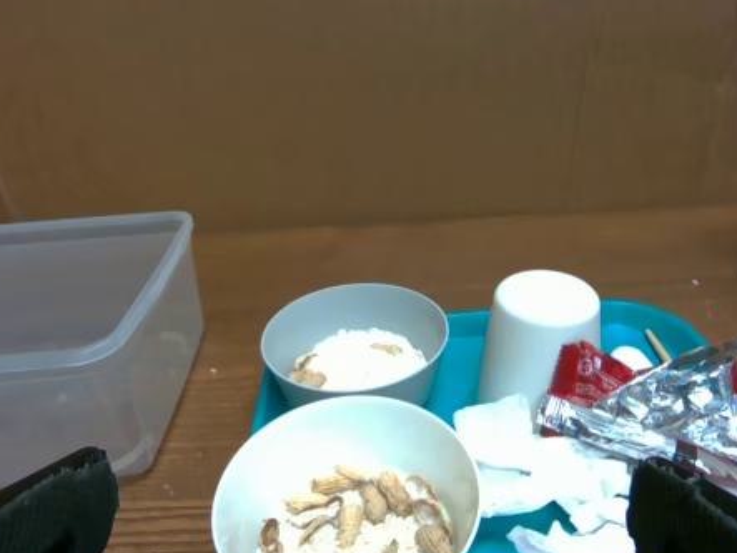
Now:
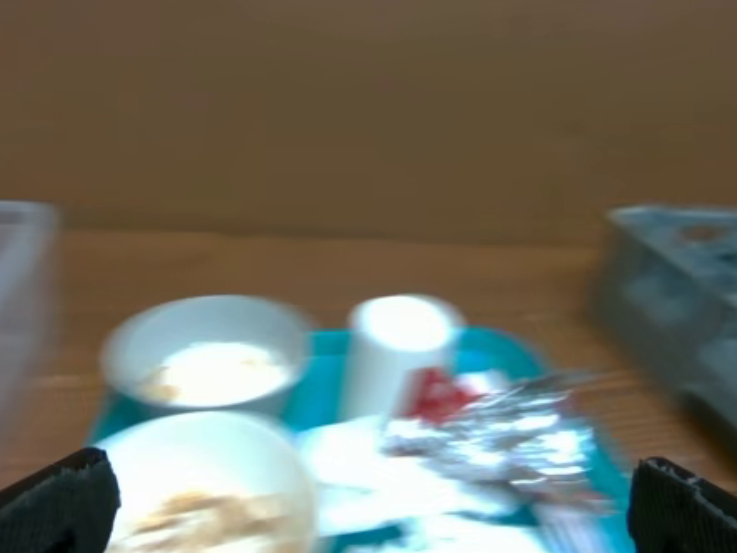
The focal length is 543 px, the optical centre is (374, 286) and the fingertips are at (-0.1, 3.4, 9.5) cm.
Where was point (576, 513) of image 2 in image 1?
out of view
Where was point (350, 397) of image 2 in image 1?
[493, 377]
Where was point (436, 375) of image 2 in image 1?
[587, 350]
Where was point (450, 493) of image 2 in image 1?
[614, 475]
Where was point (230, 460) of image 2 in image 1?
[382, 441]
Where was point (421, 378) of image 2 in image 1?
[571, 355]
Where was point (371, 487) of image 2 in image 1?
[525, 468]
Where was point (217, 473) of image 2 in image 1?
[370, 454]
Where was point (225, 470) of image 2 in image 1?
[378, 451]
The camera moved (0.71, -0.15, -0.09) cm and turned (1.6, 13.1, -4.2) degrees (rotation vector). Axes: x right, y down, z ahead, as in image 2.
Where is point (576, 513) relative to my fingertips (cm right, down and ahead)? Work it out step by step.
Match in image 1: out of view, so can't triangulate
Depth ~ 29.1 cm
Right of the camera ~ 11.0 cm
Down from the camera ~ 12.3 cm
From the fingertips = (right, down, depth) - fingertips = (11.0, 12.3, 29.1) - (-0.1, 3.4, 9.5) = (11.1, 8.9, 19.6) cm
Would the fingertips close on that exact spot? no
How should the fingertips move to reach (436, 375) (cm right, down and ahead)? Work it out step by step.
Match in image 1: (587, 350)
Lens distortion: small
Without the rotation = (587, 350) rotated by (-1.6, -13.1, 4.2) degrees = (449, 371)
Disparity in x = 449 - 436 = 13 px
Pixels from centre = 449 - 374 = 75 px
Depth = (focal length * move right - pixels from centre * move ahead) / disparity = (543 * 0.71 - 75 * (-0.09)) / 13 = (385.53 - (-6.75)) / 13 = 392.28 / 13 = 30.2 cm
Right of the camera = (x - centre x) * depth / focal length = (436 - 374) * 30.2 / 543 = 3.4 cm
Down from the camera = (y - centre y) * depth / focal length = (375 - 286) * 30.2 / 543 = 4.9 cm
From the fingertips = (right, down, depth) - fingertips = (3.4, 4.9, 30.2) - (-0.1, 3.4, 9.5) = (3.5, 1.5, 20.7) cm
Would the fingertips close on that exact spot? no
